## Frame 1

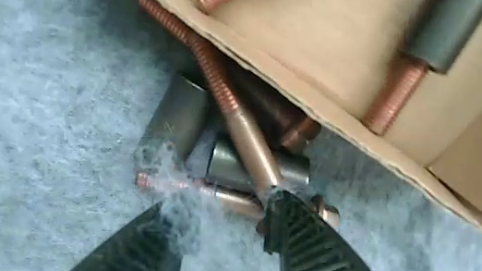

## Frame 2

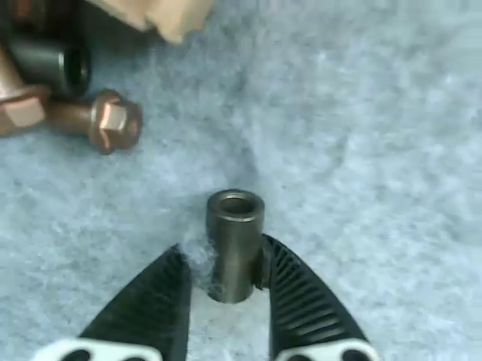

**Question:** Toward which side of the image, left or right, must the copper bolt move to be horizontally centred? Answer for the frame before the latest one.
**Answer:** left

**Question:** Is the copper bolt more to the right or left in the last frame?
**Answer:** left

